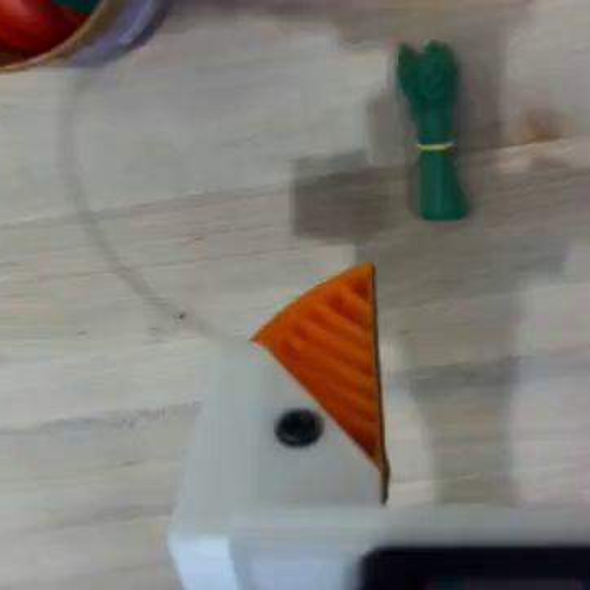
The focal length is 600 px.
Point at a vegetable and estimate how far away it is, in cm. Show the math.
Pixel: (430, 133)
Edge pixels: (425, 45), (438, 219)
Size in pixels = √((438 - 425)² + (219 - 45)²) = 174 px
Actual size ≈ 9.8 cm
Distance = focal length × actual size / size in pixels = 600 × 9.8 / 174 = 33.8 cm
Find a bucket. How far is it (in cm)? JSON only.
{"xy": [10, 25], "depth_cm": 29.9}
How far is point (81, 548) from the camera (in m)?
0.424
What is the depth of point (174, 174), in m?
0.358
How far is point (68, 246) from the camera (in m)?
0.367
